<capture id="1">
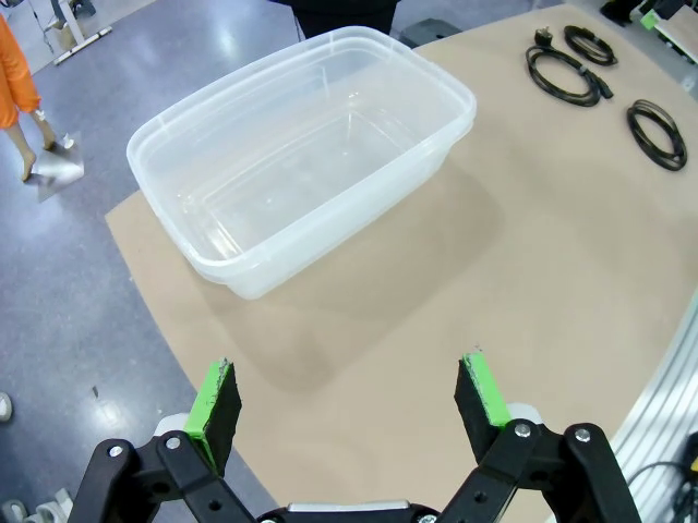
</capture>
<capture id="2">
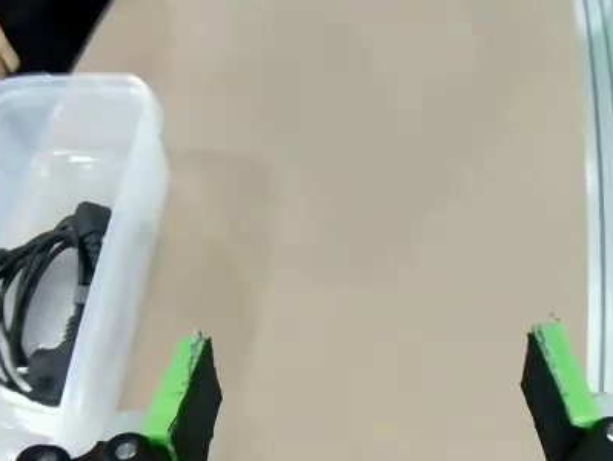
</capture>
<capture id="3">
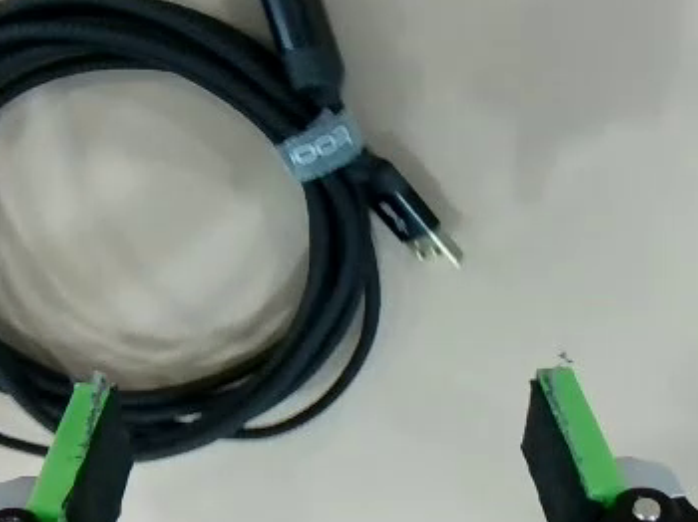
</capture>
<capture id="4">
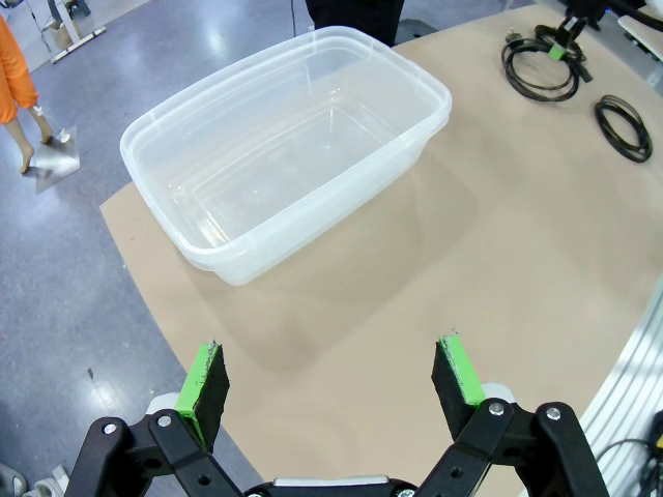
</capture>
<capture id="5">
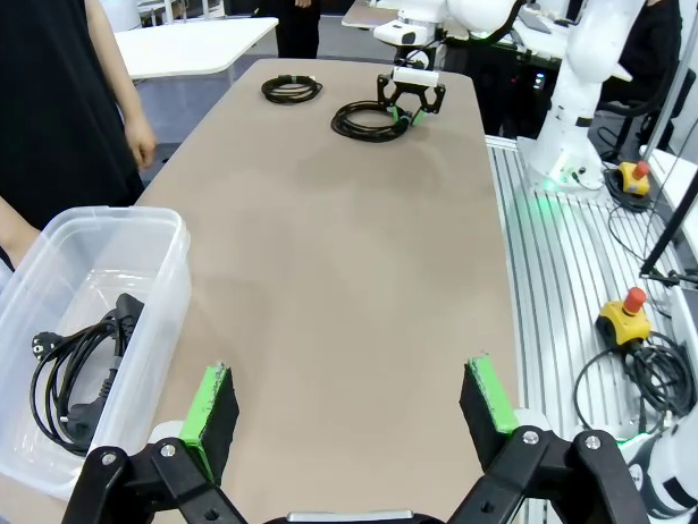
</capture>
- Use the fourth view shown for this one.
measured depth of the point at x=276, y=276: 40.7 cm.
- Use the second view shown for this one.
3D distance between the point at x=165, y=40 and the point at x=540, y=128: 44.3 cm.
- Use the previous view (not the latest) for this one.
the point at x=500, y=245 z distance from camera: 43.4 cm.
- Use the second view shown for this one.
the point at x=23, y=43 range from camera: 75.0 cm.
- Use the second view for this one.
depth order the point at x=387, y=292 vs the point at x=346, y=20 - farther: The point at x=346, y=20.
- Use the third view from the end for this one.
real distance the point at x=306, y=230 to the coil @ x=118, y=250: 5.2 cm.
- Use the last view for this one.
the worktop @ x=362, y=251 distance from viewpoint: 56.5 cm.
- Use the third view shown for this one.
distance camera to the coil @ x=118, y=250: 19.0 cm.
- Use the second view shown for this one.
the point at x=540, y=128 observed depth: 53.5 cm.
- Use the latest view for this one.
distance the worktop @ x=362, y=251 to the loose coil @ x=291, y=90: 53.3 cm.
